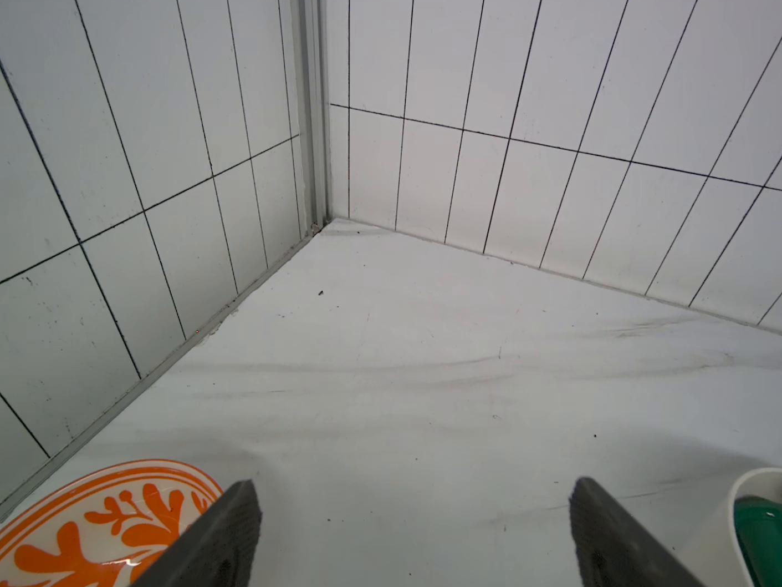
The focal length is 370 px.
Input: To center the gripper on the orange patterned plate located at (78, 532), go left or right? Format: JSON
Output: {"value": "left"}
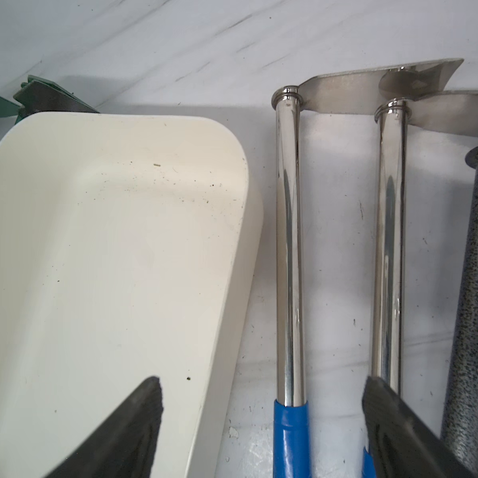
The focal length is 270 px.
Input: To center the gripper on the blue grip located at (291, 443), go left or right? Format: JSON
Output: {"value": "right"}
